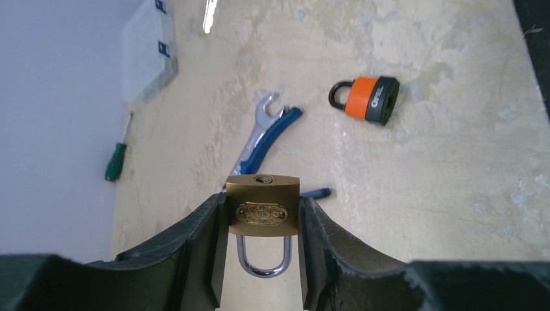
Work out which of the small silver key and the orange padlock is closer to the camera.
orange padlock
More than 9.3 centimeters wide: is that true of the orange padlock? Reply YES or NO.
NO
